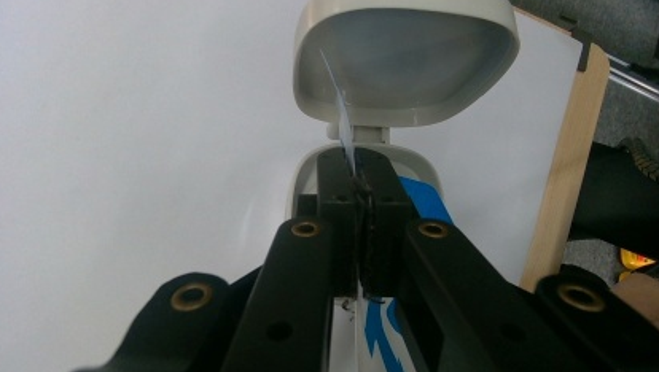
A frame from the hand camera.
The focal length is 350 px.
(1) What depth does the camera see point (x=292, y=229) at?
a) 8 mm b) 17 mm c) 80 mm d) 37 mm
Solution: c) 80 mm
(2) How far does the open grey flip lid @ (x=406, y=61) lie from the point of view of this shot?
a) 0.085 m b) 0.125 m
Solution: b) 0.125 m
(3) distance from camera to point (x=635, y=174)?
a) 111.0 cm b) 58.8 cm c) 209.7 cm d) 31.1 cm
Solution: d) 31.1 cm
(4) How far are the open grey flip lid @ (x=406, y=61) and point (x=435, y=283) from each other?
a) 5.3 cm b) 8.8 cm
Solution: b) 8.8 cm
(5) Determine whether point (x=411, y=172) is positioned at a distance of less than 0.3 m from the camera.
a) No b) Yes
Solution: b) Yes
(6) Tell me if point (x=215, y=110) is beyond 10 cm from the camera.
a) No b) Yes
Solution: b) Yes
